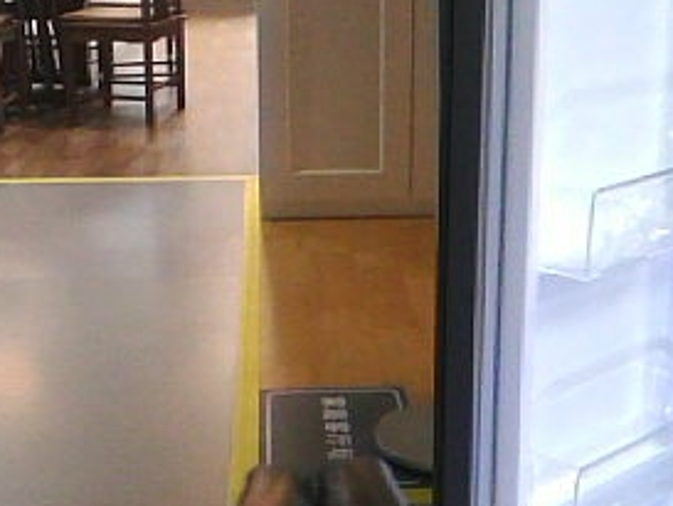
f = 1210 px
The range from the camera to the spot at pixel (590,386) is 126.3 centimeters.
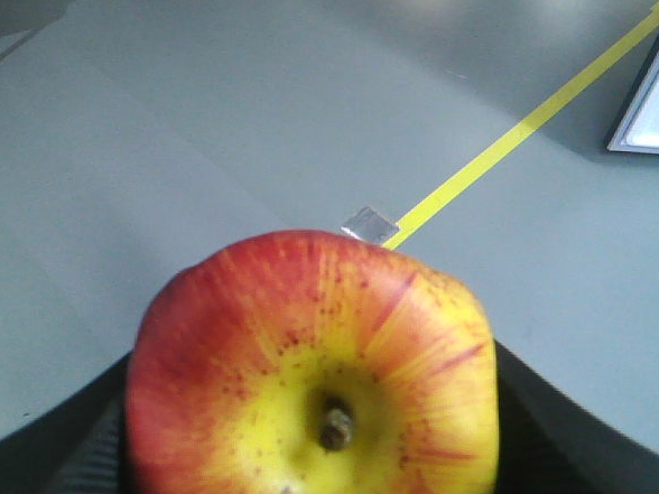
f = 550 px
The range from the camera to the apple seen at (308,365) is 9.5 centimeters.
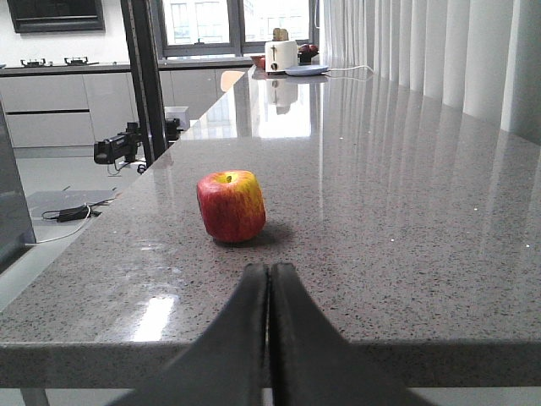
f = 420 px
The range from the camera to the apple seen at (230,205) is 40.0 centimeters.
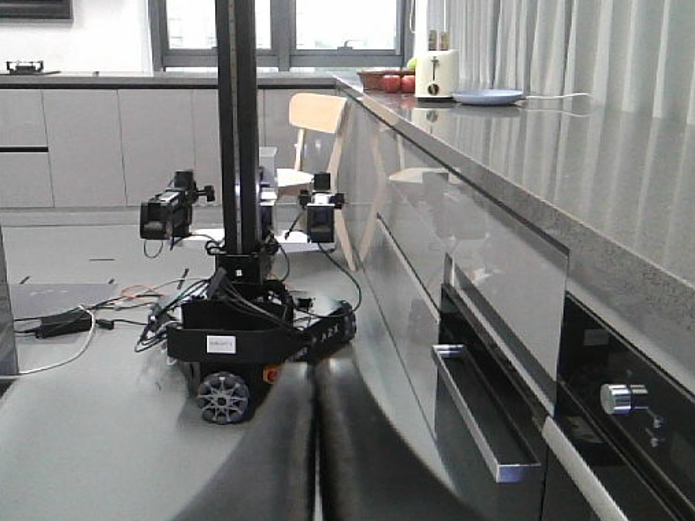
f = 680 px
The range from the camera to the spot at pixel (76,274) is 304.5 centimeters.
